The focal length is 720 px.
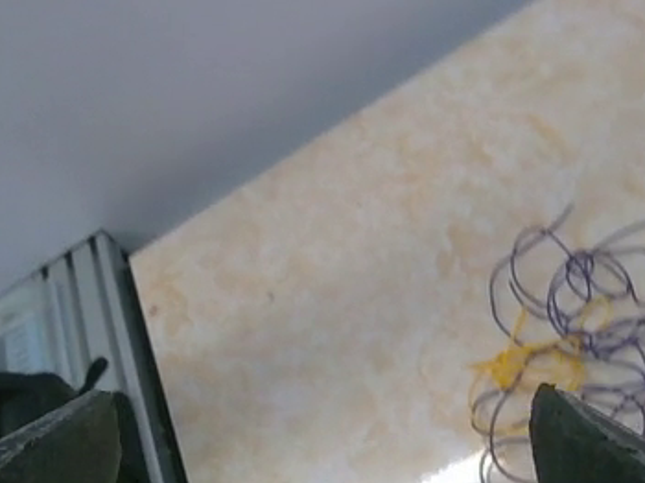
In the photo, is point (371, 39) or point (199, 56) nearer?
point (199, 56)

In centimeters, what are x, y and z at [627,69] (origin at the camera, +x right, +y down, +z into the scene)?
(24.9, -14.0, 59.4)

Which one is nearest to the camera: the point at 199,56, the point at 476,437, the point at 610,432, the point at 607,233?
the point at 610,432

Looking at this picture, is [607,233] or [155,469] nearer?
[607,233]

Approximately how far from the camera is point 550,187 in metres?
0.554

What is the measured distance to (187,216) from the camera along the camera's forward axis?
0.780 meters

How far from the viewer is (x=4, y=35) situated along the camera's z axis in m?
0.607

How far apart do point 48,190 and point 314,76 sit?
28.0 cm

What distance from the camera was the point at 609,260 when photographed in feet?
1.621

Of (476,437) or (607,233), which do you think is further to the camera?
(607,233)

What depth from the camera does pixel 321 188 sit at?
0.658m

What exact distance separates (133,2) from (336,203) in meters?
0.238

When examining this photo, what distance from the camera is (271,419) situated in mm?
532

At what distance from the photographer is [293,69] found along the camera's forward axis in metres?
0.716

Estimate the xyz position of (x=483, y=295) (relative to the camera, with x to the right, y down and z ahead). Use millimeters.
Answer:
(117, 40, 519)

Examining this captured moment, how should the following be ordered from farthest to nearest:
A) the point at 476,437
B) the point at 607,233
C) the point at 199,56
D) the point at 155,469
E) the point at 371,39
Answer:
the point at 371,39 > the point at 199,56 > the point at 155,469 > the point at 607,233 > the point at 476,437

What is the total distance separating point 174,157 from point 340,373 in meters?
0.314

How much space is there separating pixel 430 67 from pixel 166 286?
32.2cm

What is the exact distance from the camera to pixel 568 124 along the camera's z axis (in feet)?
1.915

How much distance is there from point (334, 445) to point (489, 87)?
0.345 meters

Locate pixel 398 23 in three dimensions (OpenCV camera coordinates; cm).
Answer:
(7.5, -21.1, 72.3)

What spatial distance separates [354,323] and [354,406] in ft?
0.230

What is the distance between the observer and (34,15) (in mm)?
606
